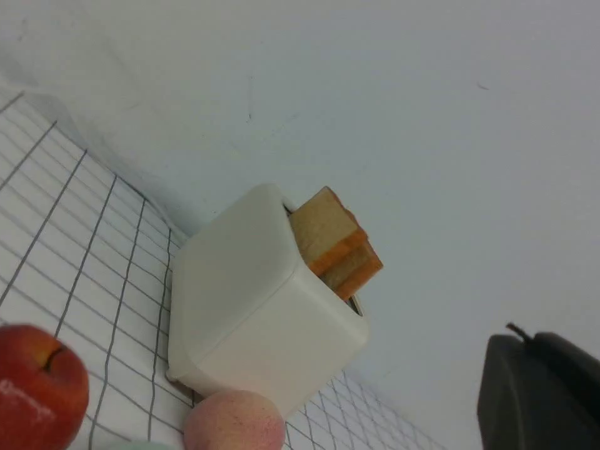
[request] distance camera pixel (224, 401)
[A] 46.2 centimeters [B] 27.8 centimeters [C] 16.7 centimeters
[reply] [A]
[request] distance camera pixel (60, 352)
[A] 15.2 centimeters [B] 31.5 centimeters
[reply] [B]
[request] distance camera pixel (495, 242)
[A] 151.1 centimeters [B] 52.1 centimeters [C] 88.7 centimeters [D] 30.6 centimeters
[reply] [C]
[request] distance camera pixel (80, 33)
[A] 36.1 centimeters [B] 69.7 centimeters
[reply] [B]
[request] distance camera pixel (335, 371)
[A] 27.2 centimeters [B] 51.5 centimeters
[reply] [B]
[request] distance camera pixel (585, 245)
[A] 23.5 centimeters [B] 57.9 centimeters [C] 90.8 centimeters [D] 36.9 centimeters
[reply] [C]
